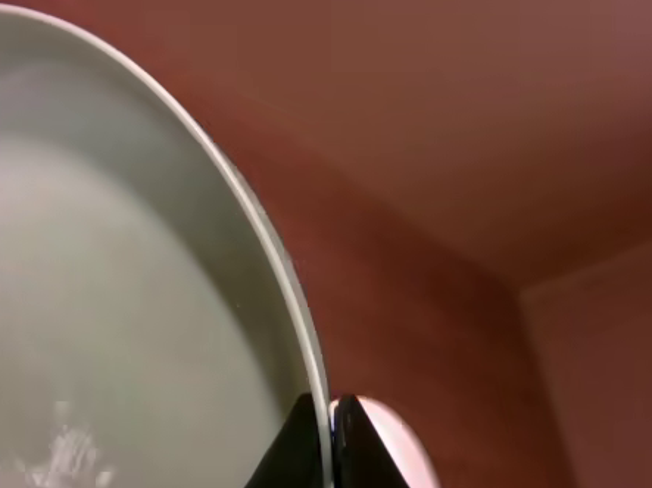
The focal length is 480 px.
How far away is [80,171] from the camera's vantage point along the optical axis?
135 millimetres

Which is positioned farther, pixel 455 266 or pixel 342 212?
pixel 455 266

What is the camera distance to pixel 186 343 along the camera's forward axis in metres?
0.127

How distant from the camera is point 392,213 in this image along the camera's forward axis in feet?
2.254

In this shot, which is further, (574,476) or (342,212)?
(574,476)

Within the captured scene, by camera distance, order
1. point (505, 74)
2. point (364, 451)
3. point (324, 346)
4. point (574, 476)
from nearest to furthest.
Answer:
point (364, 451), point (324, 346), point (505, 74), point (574, 476)

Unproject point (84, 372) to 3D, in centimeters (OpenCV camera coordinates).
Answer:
(-7.1, 3.8, 14.0)

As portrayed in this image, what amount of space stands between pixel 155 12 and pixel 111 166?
376 mm

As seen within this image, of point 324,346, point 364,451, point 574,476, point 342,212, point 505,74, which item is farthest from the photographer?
point 574,476

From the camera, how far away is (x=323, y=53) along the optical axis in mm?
482

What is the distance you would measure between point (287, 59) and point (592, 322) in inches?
25.05

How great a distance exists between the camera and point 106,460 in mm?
139

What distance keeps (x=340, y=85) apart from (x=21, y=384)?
1.442 ft

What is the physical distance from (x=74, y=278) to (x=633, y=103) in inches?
24.67

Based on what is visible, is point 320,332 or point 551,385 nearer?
point 320,332

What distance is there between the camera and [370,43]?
47.6 centimetres

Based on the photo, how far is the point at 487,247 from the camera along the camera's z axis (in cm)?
78.2

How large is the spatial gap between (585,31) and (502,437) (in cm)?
48.7

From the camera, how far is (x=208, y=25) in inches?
17.75

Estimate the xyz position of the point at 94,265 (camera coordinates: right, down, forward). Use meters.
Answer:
(-0.066, 0.006, 0.136)

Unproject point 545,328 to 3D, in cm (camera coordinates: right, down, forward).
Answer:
(37.9, 14.6, 82.3)

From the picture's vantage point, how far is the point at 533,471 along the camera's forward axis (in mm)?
629

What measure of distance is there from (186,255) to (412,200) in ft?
1.895
